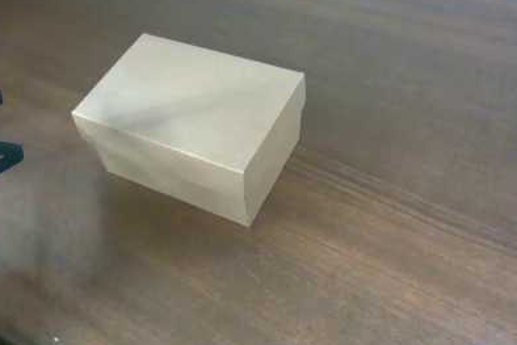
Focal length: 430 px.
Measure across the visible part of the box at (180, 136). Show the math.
True span: about 15.9 cm
Edges: (159, 190), (214, 51)
Span in pixels = sqrt((214 - 159)^2 + (190 - 51)^2) = 149 px
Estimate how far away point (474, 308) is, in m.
0.380
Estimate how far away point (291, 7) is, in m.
0.642
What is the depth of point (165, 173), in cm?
44.3
